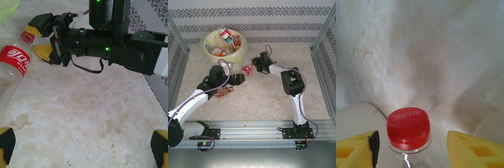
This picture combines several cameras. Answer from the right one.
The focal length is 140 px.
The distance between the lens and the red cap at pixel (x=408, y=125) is 85 mm.
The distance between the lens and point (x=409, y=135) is 83 mm.
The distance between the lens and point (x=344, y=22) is 234 mm.
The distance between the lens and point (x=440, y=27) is 95 mm.
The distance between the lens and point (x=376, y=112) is 207 mm.
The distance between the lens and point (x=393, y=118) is 92 mm.
